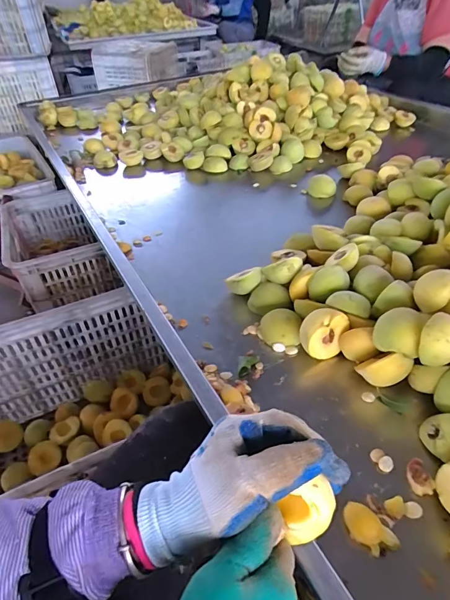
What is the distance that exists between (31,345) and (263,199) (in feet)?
1.854

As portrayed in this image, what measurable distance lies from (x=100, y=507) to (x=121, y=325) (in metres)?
0.572

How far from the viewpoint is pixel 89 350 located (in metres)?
0.800

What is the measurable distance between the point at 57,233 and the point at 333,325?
0.934 m

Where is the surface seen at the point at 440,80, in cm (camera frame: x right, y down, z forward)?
(75.0, -76.5, 130.3)

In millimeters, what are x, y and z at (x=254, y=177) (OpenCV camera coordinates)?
(70, -292, 892)

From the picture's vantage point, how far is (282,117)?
0.988 m

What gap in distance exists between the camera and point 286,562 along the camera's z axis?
0.239m

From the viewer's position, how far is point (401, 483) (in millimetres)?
374

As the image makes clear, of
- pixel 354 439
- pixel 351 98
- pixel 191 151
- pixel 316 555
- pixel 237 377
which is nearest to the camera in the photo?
pixel 316 555

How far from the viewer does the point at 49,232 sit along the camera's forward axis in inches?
43.60

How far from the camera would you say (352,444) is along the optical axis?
1.326 feet

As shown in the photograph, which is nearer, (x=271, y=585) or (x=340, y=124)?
(x=271, y=585)

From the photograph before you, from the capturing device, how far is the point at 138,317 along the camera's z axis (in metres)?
0.806

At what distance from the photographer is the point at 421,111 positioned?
1.071 metres

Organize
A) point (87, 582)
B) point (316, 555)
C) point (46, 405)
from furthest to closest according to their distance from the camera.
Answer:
point (46, 405), point (316, 555), point (87, 582)

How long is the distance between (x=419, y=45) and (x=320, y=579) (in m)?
1.589

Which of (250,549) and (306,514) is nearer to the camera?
(250,549)

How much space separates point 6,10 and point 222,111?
2.722ft

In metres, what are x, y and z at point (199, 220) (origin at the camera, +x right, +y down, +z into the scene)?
(-0.051, -0.159, 0.747)

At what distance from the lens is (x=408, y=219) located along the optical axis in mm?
640

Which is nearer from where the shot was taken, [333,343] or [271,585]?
[271,585]

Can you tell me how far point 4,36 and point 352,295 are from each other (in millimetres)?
1487
